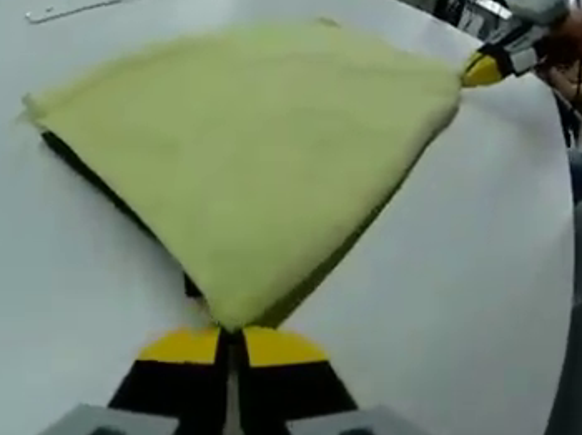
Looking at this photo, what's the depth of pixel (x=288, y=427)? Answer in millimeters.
67

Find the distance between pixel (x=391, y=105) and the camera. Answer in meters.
0.270

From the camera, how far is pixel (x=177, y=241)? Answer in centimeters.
14.6

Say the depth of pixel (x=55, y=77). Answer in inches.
8.6

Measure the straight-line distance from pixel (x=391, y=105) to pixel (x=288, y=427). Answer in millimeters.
258

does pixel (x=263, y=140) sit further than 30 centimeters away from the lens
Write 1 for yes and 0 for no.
0

